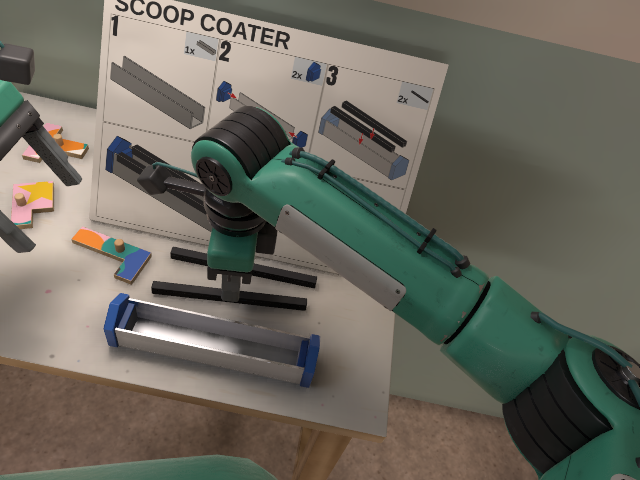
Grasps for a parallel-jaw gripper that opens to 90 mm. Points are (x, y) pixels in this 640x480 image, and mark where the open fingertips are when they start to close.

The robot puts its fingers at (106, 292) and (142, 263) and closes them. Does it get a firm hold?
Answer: No

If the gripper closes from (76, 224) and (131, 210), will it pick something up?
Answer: No

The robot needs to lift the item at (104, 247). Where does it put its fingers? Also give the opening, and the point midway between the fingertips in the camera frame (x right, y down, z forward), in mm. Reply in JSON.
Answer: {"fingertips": [[91, 257], [143, 243]], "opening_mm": 67, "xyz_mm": [-270, 14, 723]}

